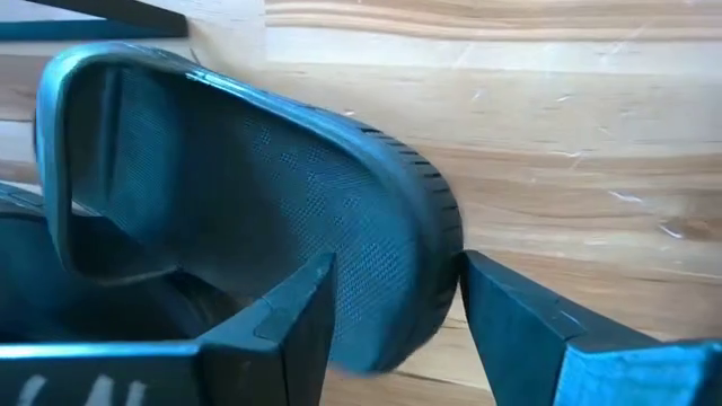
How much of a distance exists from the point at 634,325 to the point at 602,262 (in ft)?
0.12

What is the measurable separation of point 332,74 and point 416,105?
47mm

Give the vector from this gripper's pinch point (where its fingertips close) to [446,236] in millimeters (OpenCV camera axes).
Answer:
(13, -9, 1)

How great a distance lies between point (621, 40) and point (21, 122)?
1.204 feet

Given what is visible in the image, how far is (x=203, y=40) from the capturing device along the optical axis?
0.20 meters

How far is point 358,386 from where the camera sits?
0.24 metres

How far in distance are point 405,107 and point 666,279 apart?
0.15 metres

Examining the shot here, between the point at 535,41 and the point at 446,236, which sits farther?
the point at 535,41

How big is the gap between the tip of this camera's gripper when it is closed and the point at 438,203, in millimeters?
22

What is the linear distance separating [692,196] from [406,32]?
152 millimetres

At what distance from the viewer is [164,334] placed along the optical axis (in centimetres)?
23.0

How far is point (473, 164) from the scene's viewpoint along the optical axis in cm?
18.5

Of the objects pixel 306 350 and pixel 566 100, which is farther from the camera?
pixel 566 100

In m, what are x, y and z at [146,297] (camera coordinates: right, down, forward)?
(-0.141, 0.059, 0.230)

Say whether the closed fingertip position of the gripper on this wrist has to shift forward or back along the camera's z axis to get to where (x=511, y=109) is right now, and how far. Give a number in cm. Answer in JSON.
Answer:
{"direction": "forward", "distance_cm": 6.5}

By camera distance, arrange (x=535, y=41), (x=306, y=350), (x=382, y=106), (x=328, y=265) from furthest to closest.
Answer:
(x=382, y=106), (x=535, y=41), (x=328, y=265), (x=306, y=350)

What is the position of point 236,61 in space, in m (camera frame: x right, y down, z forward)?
(-0.073, -0.079, 0.203)

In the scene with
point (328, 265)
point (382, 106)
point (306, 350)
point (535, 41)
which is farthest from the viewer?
point (382, 106)

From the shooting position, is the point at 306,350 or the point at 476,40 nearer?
the point at 306,350

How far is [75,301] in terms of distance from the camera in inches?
9.34

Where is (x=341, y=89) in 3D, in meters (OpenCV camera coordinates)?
(-0.014, -0.060, 0.192)

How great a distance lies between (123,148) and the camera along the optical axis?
0.19 metres

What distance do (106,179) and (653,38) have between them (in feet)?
0.90

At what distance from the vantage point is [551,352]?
6.2 centimetres

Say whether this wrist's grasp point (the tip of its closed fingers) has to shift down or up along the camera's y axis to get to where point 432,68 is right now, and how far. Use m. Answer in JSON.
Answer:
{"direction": "up", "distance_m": 0.085}

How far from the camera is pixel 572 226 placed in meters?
0.18

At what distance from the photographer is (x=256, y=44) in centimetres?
19.8
